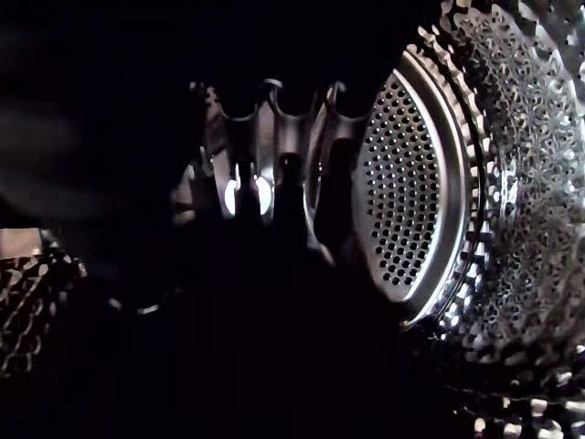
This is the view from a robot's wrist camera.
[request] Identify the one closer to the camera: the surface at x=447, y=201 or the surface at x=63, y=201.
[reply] The surface at x=63, y=201
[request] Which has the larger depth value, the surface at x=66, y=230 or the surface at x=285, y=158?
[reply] The surface at x=285, y=158
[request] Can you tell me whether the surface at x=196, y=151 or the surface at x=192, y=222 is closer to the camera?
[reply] The surface at x=196, y=151
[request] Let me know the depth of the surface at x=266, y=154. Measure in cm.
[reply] 11.4 cm
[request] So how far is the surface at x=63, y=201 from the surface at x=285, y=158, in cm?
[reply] 7.4 cm
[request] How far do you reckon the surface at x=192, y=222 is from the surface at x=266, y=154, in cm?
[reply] 4.2 cm
